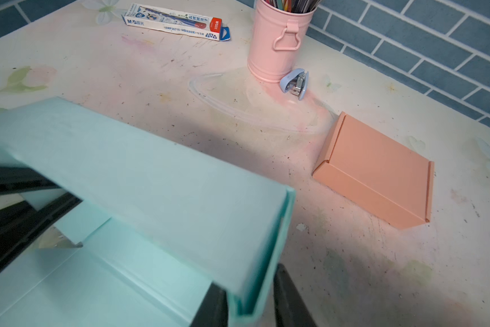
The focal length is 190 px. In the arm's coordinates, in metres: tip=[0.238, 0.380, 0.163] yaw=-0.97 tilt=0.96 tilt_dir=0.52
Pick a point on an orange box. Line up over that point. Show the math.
Orange box: at (367, 167)
Spot straight below the gripper: (232, 274)
Gap right in the image: about 0.186 m
Gap up in the image: about 0.122 m
Image right, in the arm's axes = (cos(yaw), sin(yaw)) = (cos(-0.97), sin(-0.97)) = (0.565, -0.825)
Image up, in the arm's axes = (-sin(yaw), cos(yaw)) = (0.825, 0.565)
Move = gap right * image right + gap up * image up = 0.186 * (0.565, -0.825) + 0.122 * (0.825, 0.565) = (0.206, -0.085) m
Goal = tip + move = (0.238, 0.380) + (0.206, -0.085) = (0.444, 0.295) m
Length of the move = sqrt(0.206^2 + (-0.085)^2) = 0.223 m
Lined up already (within 0.02 m)? 0.223 >= 0.02, so no
